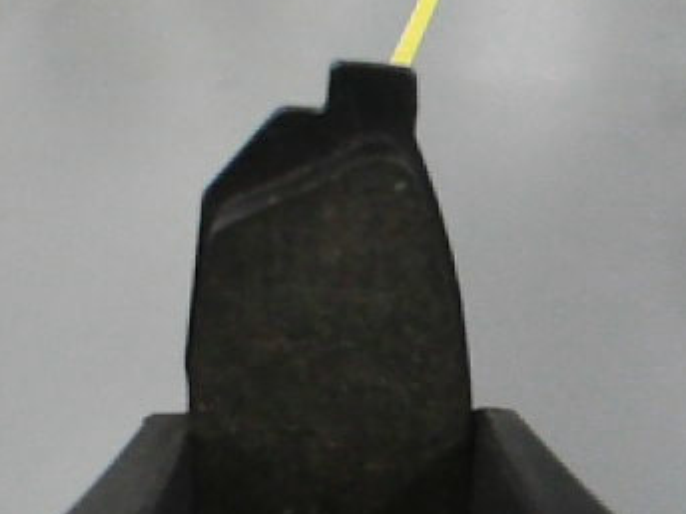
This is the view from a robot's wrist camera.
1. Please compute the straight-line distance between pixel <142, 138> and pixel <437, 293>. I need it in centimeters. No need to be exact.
227 cm
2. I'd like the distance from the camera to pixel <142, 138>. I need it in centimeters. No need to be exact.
232 cm
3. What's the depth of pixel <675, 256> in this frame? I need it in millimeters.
1914 mm
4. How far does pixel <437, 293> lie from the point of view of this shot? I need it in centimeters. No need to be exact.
12 cm
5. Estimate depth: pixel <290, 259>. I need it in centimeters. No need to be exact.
11 cm
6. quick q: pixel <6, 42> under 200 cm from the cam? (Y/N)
N
